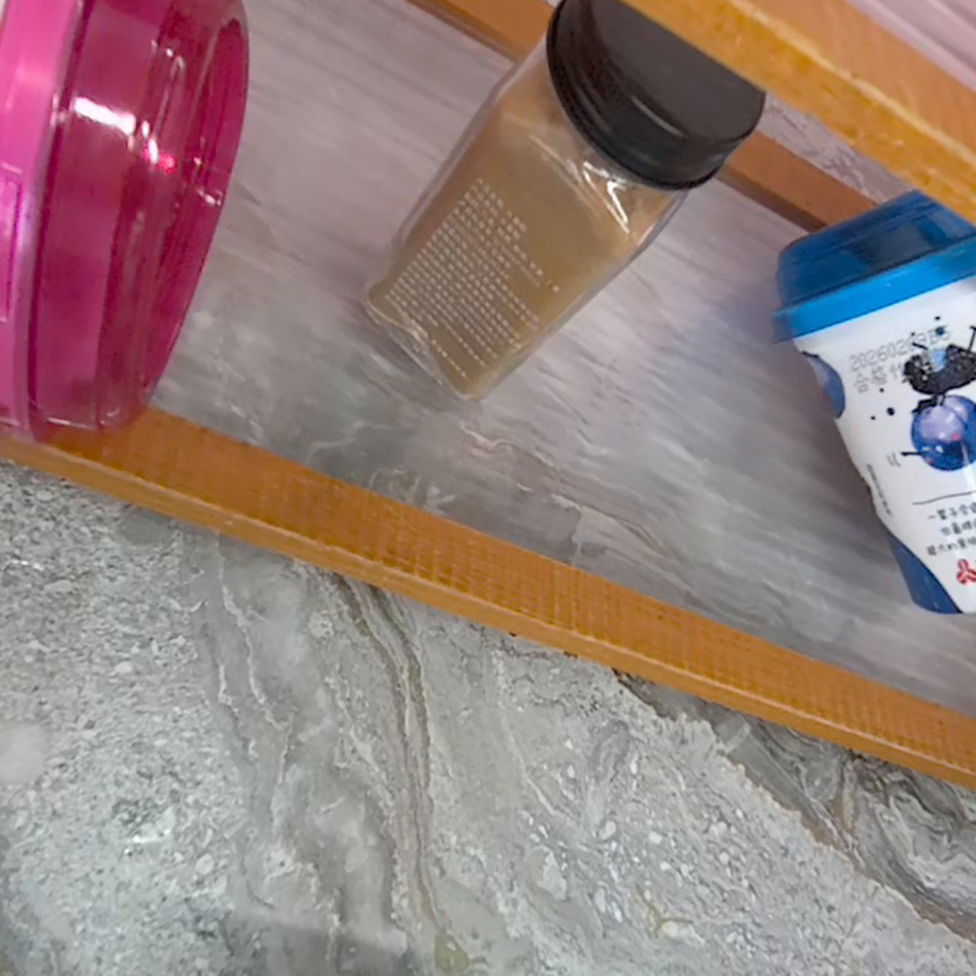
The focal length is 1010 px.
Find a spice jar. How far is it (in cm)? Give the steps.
Pixel: (617, 117)
Endpoints: (466, 136), (630, 258)
Apparent size = √((630 − 466)² + (258 − 136)²) = 204 px
True size ≈ 4.1 cm
Depth = focal length × true size ÷ apparent size = 1010 × 4.1 ÷ 204 = 20.3 cm
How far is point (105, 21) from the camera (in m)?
0.153
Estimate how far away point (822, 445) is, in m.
0.351
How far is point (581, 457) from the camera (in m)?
0.303
